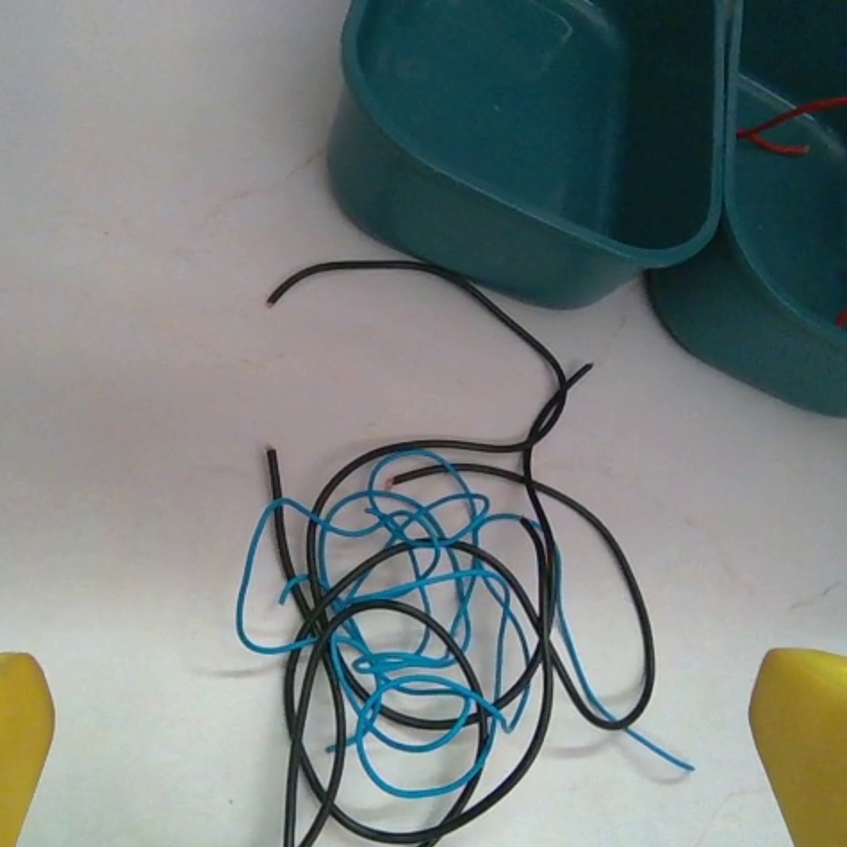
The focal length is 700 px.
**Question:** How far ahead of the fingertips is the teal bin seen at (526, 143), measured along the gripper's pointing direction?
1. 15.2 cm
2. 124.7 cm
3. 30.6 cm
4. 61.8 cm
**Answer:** 3. 30.6 cm

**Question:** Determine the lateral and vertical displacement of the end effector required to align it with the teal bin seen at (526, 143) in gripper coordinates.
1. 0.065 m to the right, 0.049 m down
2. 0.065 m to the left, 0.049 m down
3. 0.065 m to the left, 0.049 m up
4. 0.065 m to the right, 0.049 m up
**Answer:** 4. 0.065 m to the right, 0.049 m up

